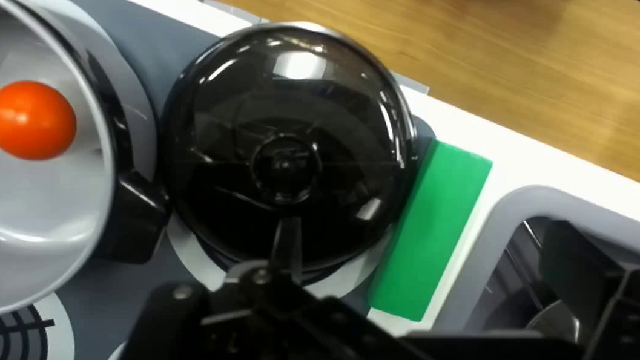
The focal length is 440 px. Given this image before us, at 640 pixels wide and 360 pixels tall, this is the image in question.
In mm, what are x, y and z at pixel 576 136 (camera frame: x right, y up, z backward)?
(437, 74, -737)

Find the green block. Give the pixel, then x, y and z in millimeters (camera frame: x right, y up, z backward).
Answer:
(431, 230), at (54, -25, -212)

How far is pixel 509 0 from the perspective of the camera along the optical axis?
68.2cm

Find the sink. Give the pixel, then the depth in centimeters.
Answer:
[501, 228], 22.5 centimeters

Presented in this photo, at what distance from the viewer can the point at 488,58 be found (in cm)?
70.4

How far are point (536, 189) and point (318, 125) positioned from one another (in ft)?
0.378

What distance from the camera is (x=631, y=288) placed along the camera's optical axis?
106 millimetres

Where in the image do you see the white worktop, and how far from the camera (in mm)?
[559,171], 219 mm

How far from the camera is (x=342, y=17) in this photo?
27.07 inches

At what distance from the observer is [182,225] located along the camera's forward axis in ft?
0.753

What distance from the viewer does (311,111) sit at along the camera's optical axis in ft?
0.659

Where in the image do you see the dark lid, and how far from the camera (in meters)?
(288,143), 0.204 meters

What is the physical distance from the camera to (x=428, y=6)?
68.3 centimetres

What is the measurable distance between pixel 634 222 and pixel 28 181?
305 mm

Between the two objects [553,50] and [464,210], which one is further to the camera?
[553,50]

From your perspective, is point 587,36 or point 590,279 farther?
point 587,36

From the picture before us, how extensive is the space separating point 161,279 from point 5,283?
0.216 feet

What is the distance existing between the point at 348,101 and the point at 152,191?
9.1 cm

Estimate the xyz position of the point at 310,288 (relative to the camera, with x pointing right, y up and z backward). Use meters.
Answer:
(-0.005, -0.059, -0.240)

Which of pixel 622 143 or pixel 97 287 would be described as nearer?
pixel 97 287

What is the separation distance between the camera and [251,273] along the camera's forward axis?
0.383 ft
